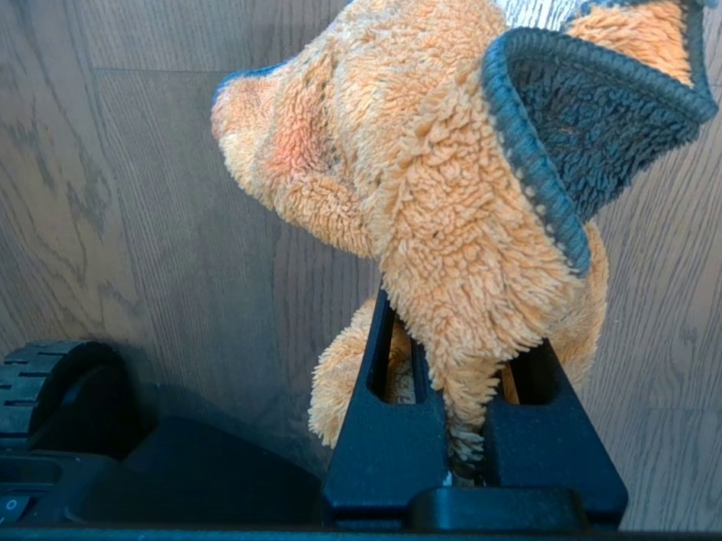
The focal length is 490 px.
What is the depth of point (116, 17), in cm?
36.1
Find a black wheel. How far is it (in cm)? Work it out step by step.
Location: (30, 382)
Edge pixels: (4, 358), (53, 412)
Span in the image = √((53 − 4)² + (412 − 358)²) = 73 px
Real span ≈ 6.2 cm
Depth = focal length × real span ÷ span in the image = 490 × 6.2 ÷ 73 = 41.6 cm
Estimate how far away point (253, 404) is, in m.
0.513
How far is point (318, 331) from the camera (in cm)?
47.1
